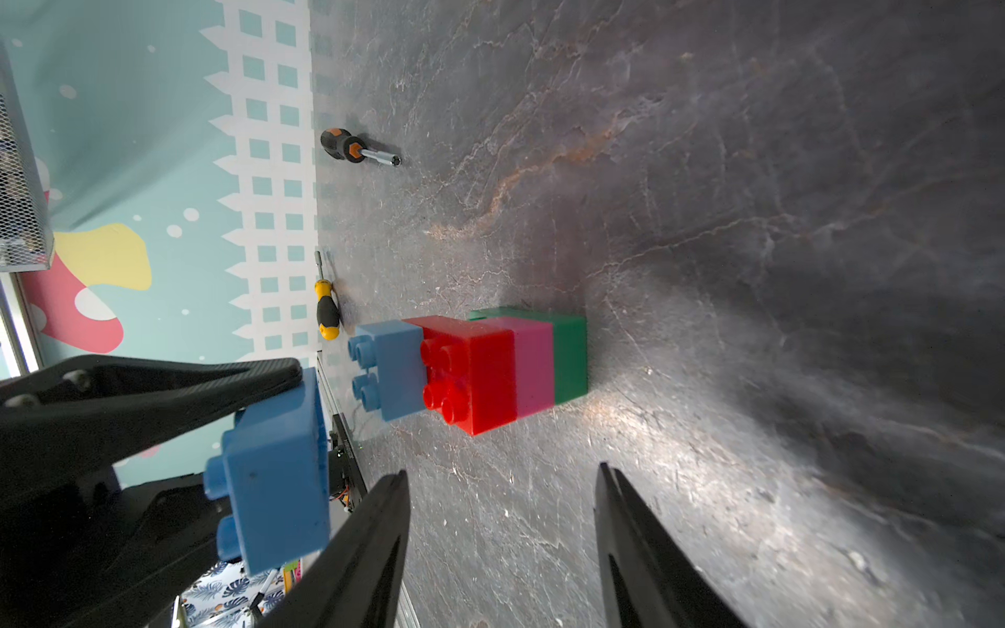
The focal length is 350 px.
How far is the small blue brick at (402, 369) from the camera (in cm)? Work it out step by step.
Actual size ≈ 2.4 cm
Opposite edges: (362, 373), (425, 367)
Size in the image = √((425 − 362)² + (373 − 367)²) = 63 px
Depth = focal length × actual size / size in the image = 350 × 2.4 / 63 = 13.3 cm
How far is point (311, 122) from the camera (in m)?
0.667
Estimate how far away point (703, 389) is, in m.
0.112
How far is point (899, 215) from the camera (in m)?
0.076
